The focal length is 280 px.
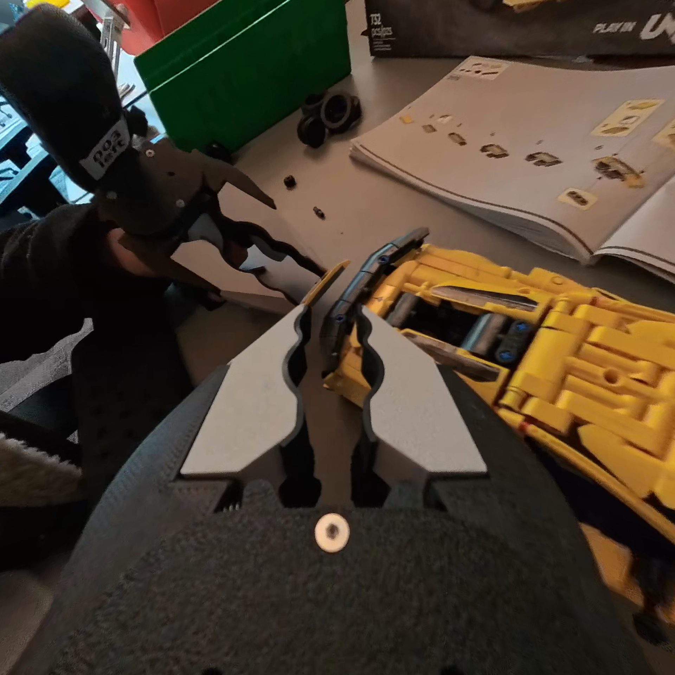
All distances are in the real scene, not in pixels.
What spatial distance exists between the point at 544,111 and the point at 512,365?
0.945 ft

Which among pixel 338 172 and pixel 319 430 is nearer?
pixel 319 430

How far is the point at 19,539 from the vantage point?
20.0 centimetres

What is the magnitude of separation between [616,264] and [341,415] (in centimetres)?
21.2

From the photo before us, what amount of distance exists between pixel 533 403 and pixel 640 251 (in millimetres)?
143

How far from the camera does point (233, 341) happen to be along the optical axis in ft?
0.853

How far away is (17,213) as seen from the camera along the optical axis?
736mm

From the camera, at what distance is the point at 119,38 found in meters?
0.651

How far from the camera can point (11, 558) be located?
0.199 m

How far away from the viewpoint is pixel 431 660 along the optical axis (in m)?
0.037

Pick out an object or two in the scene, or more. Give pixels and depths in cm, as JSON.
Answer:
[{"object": "dark set box", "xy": [511, 29], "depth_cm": 30.4}, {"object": "green box", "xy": [237, 73], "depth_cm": 35.8}, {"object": "car", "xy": [547, 365], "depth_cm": 11.5}]

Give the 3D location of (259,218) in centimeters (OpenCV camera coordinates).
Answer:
(-5.8, -8.8, 21.0)

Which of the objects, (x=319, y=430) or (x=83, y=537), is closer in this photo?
(x=83, y=537)

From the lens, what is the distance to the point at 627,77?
0.245m

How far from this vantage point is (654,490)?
0.296ft

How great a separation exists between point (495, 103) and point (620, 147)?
13.8 centimetres

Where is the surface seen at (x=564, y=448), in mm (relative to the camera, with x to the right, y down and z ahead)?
(82, 40, 102)
